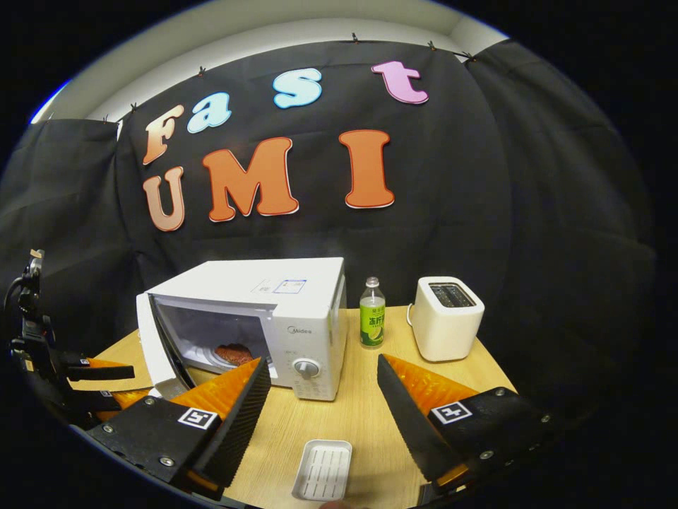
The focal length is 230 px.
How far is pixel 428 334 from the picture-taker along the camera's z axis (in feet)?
1.305

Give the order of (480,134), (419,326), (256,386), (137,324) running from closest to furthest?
(256,386) < (419,326) < (480,134) < (137,324)

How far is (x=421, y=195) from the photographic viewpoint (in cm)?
64.3

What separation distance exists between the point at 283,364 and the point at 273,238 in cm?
50.3

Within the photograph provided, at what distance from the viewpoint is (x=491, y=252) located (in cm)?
65.7

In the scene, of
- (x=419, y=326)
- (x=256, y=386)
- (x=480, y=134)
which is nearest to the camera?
(x=256, y=386)

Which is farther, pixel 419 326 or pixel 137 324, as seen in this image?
pixel 137 324

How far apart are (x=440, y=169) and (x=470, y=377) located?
0.646 m

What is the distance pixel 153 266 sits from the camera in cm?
76.7

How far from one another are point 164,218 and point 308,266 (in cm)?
72.6

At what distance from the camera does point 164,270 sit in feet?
2.519

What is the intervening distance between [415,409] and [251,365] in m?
0.107

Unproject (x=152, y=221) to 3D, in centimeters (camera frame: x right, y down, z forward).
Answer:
(-79.4, -17.1, 71.2)

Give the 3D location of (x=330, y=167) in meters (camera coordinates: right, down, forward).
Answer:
(-0.022, -0.300, 0.640)

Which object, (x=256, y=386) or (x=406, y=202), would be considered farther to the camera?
(x=406, y=202)

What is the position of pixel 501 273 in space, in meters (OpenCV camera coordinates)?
(0.603, 0.074, 0.665)

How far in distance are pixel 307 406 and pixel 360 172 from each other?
0.678 meters

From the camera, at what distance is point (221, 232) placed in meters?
0.710

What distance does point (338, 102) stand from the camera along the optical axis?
57.6cm

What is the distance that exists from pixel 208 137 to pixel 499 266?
3.882 ft

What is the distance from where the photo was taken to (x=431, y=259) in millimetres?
690

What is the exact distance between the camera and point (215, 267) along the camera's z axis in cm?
46.6

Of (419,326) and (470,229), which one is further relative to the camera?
(470,229)
